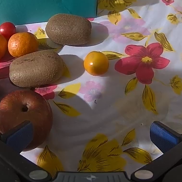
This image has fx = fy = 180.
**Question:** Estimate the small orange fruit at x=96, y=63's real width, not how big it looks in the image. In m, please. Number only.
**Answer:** 0.032

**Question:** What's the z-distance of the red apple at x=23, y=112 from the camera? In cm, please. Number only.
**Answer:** 17.0

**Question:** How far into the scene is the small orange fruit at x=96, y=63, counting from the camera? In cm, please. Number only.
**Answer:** 22.2

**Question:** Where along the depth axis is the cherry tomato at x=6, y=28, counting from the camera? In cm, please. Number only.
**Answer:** 25.0

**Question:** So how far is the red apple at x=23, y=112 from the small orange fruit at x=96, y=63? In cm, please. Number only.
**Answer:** 10.6

